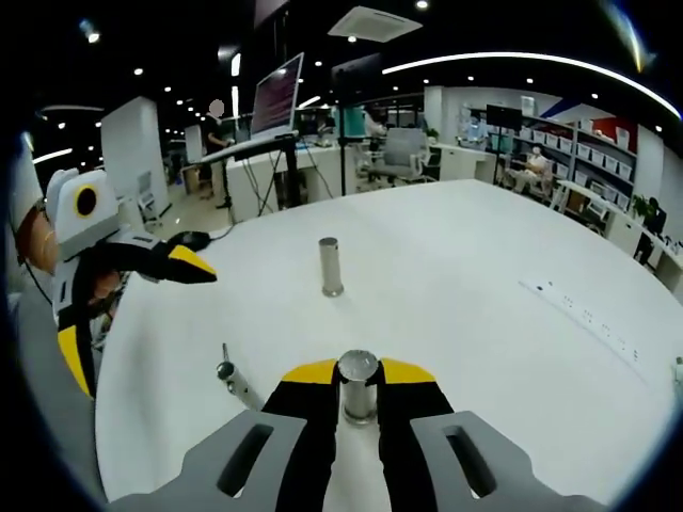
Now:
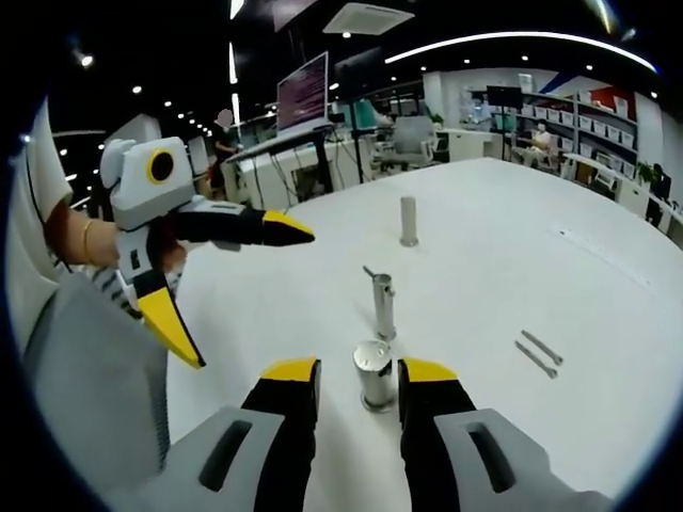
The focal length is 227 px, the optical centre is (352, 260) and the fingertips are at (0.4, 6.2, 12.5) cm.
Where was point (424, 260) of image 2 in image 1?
[353, 310]
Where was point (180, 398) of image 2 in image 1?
[112, 431]
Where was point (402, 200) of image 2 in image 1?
[322, 244]
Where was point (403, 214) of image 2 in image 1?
[324, 261]
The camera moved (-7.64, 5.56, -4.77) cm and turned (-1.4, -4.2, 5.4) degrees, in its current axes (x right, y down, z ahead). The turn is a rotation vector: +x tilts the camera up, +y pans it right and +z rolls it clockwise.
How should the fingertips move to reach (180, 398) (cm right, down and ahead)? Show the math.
Same point in image 1: (112, 431)
Lens distortion: too large to triangulate
Depth ≈ 13.7 cm
Right of the camera ≈ -16.2 cm
Down from the camera ≈ 13.0 cm
Offset = (right, down, depth) - fingertips = (-16.2, 13.0, 13.7) - (0.4, 6.2, 12.5) = (-16.6, 6.8, 1.2) cm
Between the fingers? no
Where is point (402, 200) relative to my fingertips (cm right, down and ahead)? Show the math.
Same point in image 1: (322, 244)
Lens distortion: small
With the camera's turn undone = (322, 244) rotated by (1.4, 4.2, -5.4) degrees = (337, 241)
Parallax in x = 337 - 402 = -65 px
Pixels from centre = 337 - 352 = -15 px
Depth = (focal length × move right - pixels from centre × move ahead) / parallax = (227 × (-7.64) - (-15) × (-4.77)) / (-65) = (-1734.28 - 71.55) / (-65) = -1805.83 / (-65) = 27.8 cm
Right of the camera ≈ 6.4 cm
Down from the camera ≈ -7.8 cm
Offset = (right, down, depth) - fingertips = (6.4, -7.8, 27.8) - (0.4, 6.2, 12.5) = (6.0, -14.0, 15.3) cm
Between the fingers? no
